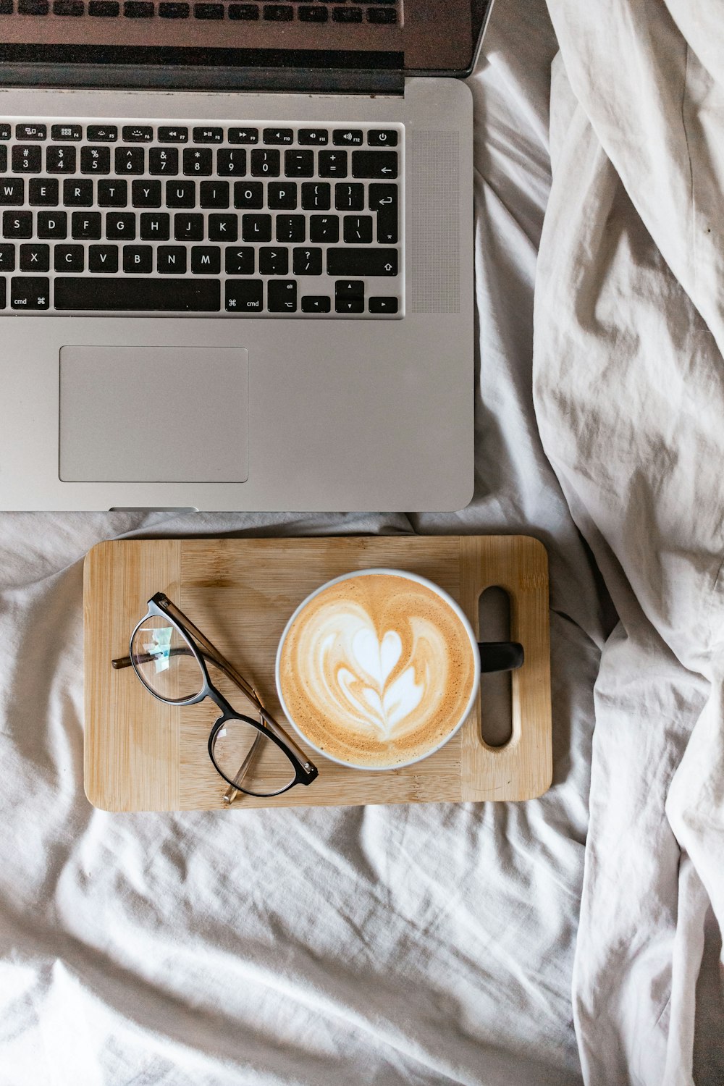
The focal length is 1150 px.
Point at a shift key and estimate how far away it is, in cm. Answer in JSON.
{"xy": [361, 262], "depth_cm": 64.5}
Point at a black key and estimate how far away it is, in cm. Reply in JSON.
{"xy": [138, 295], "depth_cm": 64.0}
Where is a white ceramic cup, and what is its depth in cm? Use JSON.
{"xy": [457, 614], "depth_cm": 61.1}
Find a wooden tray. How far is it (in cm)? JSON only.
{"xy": [250, 640], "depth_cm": 66.4}
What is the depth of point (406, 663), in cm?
61.9
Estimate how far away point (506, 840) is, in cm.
69.9
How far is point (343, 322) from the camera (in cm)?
64.4
